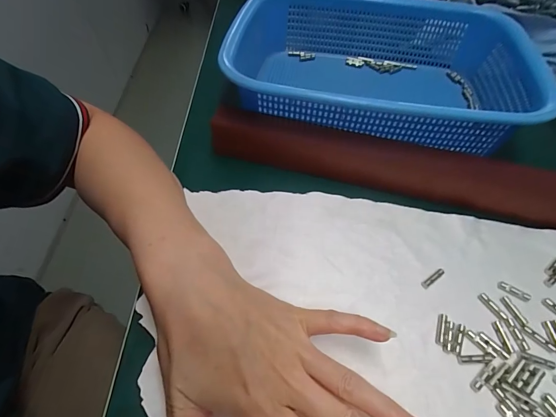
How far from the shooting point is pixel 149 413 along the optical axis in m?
0.180

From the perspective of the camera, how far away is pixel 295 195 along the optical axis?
0.275 m

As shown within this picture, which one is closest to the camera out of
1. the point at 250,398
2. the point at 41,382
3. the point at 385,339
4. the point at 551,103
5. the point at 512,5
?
the point at 250,398

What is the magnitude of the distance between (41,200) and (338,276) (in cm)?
24.2

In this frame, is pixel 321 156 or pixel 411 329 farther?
pixel 321 156

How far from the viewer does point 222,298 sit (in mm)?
173

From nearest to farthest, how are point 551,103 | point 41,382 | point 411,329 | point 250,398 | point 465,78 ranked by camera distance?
1. point 250,398
2. point 411,329
3. point 551,103
4. point 41,382
5. point 465,78

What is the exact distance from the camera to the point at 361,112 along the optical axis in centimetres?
25.4

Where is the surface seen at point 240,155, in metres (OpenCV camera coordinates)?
(-0.035, -0.050, 0.293)

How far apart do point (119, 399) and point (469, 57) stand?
0.460 meters

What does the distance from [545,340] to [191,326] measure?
0.225 m

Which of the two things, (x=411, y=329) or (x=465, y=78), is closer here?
(x=411, y=329)

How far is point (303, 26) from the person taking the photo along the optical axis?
1.250 feet

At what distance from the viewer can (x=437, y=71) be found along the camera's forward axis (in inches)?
15.28

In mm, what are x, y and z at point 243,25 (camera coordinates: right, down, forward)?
(-38, -204, 347)

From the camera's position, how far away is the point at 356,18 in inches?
14.40

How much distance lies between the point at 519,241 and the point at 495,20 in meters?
0.239

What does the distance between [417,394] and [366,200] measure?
0.146 meters

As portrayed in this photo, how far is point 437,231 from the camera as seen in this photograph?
25.6 cm

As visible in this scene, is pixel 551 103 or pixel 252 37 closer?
pixel 551 103

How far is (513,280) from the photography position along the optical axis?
0.232 m

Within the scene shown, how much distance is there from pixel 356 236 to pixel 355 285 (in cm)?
4.2

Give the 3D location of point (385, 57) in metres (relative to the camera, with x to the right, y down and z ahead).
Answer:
(0.137, -0.191, 0.395)
